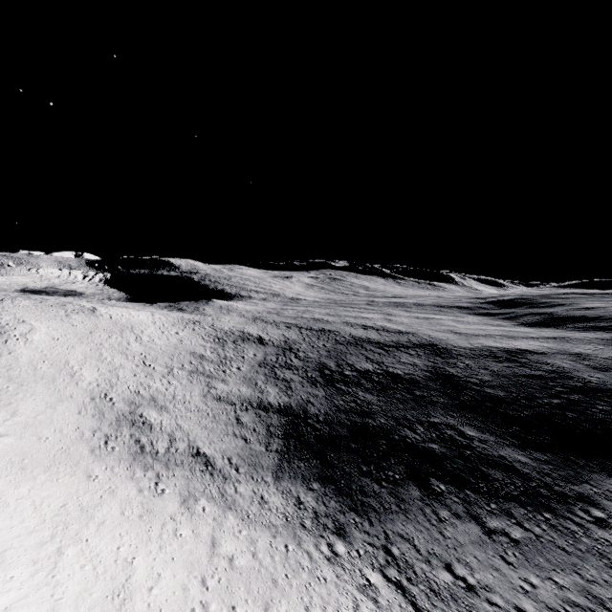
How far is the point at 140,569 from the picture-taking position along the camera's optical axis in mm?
19969

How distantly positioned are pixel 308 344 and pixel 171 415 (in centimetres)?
3942

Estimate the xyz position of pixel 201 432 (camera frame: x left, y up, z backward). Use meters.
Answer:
(13.22, -15.99, -38.62)

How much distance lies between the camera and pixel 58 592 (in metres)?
16.7

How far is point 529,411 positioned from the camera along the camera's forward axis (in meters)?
43.8

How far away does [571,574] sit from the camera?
21828 mm

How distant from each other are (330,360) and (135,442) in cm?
4018

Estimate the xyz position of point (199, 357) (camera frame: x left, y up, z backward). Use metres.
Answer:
(20.57, -9.87, -59.03)

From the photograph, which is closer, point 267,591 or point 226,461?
point 267,591

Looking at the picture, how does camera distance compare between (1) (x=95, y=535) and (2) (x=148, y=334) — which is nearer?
(1) (x=95, y=535)

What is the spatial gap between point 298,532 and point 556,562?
19737 mm

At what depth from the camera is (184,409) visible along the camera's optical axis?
138 feet

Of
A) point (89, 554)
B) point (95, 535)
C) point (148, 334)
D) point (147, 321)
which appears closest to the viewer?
point (89, 554)

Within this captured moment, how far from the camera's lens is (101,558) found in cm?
2003

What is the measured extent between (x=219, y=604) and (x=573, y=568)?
25.0 metres

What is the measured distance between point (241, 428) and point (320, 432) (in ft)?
35.4

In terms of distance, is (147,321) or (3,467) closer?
(3,467)

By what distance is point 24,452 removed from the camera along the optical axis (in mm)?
27516

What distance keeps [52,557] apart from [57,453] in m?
12.9

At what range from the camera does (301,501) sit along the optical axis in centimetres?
3094

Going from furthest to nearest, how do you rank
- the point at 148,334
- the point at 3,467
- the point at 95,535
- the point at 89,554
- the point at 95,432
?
the point at 148,334
the point at 95,432
the point at 3,467
the point at 95,535
the point at 89,554

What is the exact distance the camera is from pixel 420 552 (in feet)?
81.0

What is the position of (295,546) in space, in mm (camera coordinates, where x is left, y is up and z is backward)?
(831, -19906, -25328)
